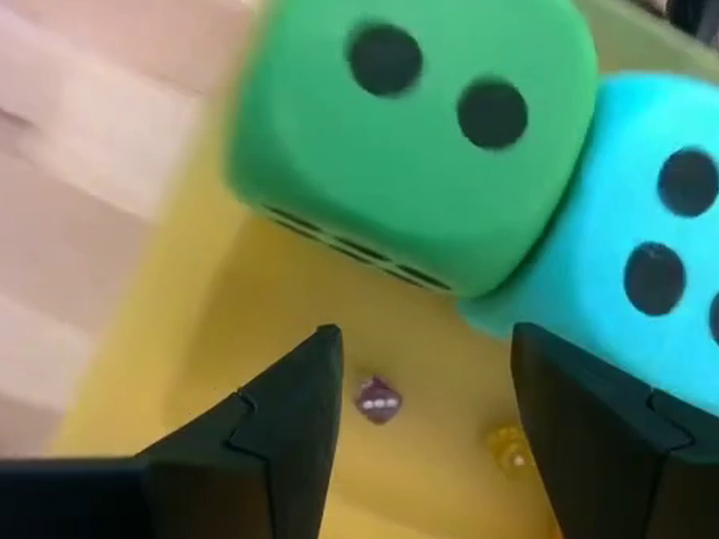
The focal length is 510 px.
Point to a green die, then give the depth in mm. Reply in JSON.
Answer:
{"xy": [409, 130], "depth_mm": 112}

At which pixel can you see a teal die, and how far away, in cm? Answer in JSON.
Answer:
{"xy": [692, 246], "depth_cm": 11.8}

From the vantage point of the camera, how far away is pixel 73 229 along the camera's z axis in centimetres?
18.3

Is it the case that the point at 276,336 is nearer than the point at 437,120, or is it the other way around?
the point at 437,120

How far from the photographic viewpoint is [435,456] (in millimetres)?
195

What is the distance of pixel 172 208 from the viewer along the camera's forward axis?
18.6 cm

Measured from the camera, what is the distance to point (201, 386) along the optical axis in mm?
187

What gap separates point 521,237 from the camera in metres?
0.118

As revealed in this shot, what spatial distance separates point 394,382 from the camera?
0.194 metres

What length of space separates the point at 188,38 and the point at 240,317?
0.333 ft

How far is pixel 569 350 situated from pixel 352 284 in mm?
111

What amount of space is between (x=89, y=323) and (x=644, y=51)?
0.192 meters

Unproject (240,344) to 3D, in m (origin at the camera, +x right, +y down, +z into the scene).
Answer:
(-0.043, 0.027, 0.188)

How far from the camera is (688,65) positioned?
0.427 ft

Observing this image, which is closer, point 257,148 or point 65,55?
point 257,148

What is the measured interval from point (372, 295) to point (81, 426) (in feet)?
0.365

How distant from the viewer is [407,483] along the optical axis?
0.195 metres

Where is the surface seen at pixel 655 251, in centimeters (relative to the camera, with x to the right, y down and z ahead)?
(7.0, -0.4, 11.7)

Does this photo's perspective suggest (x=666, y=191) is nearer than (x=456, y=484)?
Yes
